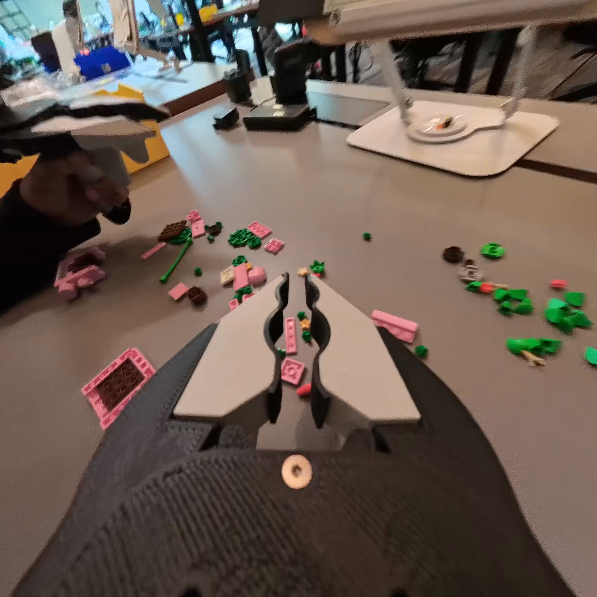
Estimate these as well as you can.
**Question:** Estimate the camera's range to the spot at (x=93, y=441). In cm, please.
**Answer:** 18.4cm

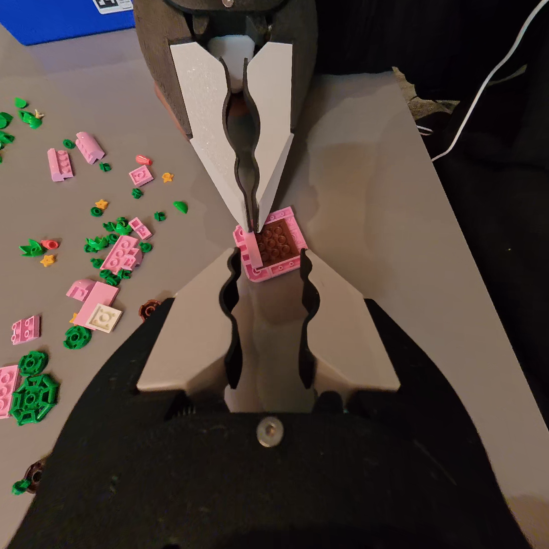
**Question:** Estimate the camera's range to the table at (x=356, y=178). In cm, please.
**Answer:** 19.1cm

